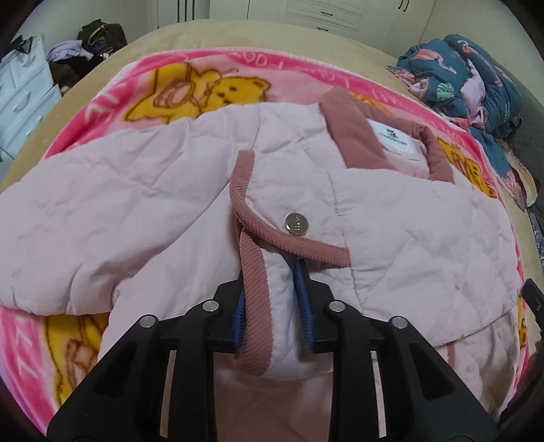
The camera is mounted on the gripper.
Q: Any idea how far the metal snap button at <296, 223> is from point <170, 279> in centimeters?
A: 8.5 cm
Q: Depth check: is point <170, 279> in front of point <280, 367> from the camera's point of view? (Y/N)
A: N
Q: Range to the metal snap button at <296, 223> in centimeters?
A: 12.2 cm
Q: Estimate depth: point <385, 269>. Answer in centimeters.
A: 11.9 cm
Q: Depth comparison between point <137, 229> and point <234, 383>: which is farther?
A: point <137, 229>
